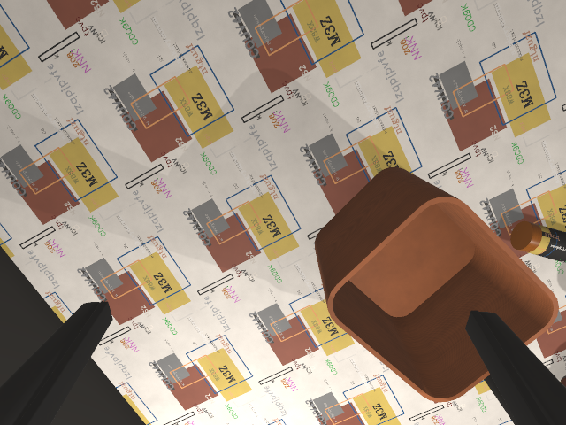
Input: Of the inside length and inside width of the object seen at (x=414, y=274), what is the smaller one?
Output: 18.4 centimetres
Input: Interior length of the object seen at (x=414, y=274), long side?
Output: 21.1 centimetres
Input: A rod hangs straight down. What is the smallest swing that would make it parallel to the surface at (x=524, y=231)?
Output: 0°
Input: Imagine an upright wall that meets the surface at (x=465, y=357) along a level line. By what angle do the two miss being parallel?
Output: 0°
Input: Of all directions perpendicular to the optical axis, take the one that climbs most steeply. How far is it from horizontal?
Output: 16°
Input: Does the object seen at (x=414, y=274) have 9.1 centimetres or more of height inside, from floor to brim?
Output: yes
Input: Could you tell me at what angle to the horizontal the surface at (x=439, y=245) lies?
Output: 0°
